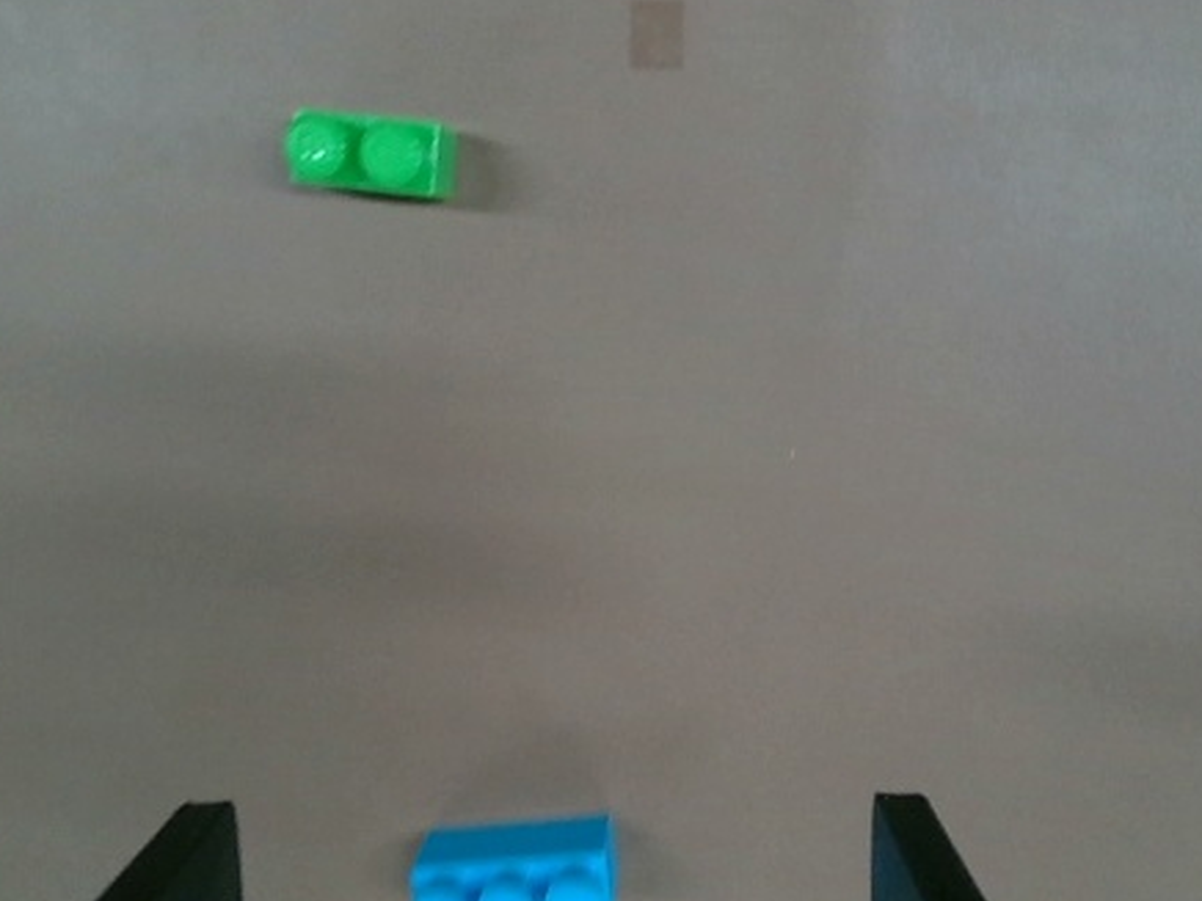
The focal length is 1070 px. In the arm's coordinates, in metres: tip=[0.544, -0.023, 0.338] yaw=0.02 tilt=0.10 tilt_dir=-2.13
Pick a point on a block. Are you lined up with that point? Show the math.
Block: at (494, 877)
Where the gripper would land: (649, 418)
Offset right in the image: about -0.074 m
Offset up in the image: about -0.212 m
Image right, in the arm's axes = (cos(yaw), sin(yaw)) = (cos(0.02), sin(0.02)) = (1.000, 0.020)
Image up, in the arm's axes = (-sin(yaw), cos(yaw)) = (-0.020, 1.000)
Move = offset right * image right + offset up * image up = -0.074 * (1.000, 0.020) + (-0.212) * (-0.020, 1.000) = (-0.070, -0.213) m
Target = tip + move = (0.544, -0.023) + (-0.070, -0.213) = (0.474, -0.236) m
Length of the move = sqrt((-0.070)^2 + (-0.213)^2) = 0.224 m
Lined up (within 0.02 m)? 0.224 >= 0.02, so no
